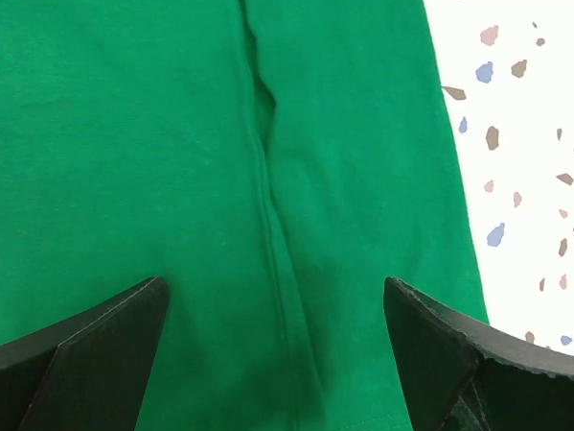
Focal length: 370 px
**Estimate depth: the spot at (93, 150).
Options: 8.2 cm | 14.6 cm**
14.6 cm

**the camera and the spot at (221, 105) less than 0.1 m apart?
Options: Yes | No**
No

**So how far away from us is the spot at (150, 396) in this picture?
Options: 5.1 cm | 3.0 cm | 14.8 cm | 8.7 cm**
14.8 cm

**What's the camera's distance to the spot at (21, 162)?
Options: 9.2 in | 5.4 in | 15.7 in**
5.4 in

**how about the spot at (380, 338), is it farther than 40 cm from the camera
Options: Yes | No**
No

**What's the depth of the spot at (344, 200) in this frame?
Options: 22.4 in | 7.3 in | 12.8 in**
7.3 in

